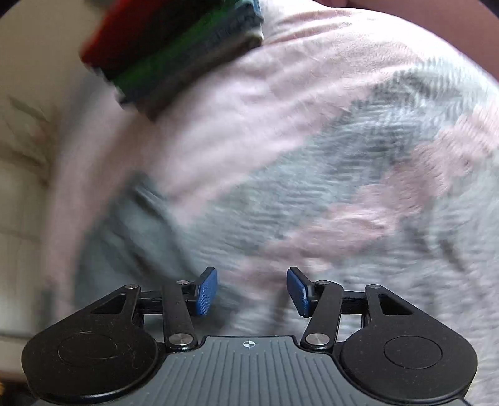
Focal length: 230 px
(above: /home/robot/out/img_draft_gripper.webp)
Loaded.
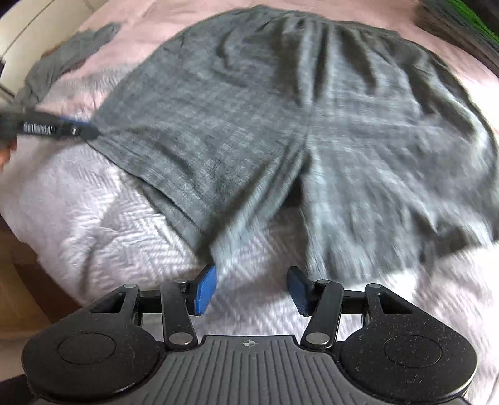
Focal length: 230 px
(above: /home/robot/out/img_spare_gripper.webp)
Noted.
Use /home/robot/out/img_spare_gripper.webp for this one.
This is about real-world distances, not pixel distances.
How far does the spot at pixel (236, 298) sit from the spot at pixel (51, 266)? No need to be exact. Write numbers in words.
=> Two hundred four millimetres.
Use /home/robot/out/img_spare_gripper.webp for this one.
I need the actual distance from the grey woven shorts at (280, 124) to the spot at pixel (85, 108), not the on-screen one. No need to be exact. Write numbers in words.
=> Two hundred fifty millimetres.
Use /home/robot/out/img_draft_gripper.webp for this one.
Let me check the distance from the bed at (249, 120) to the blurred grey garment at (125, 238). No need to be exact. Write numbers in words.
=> Two hundred sixty-one millimetres.
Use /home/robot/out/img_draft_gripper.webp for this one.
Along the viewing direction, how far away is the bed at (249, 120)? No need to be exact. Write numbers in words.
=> Two hundred forty-seven millimetres.
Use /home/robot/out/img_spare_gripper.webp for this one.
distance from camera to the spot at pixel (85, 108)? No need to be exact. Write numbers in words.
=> Two hundred twenty-six millimetres.
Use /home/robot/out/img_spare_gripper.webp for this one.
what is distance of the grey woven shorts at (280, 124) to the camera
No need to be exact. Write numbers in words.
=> One hundred eighty-seven millimetres.
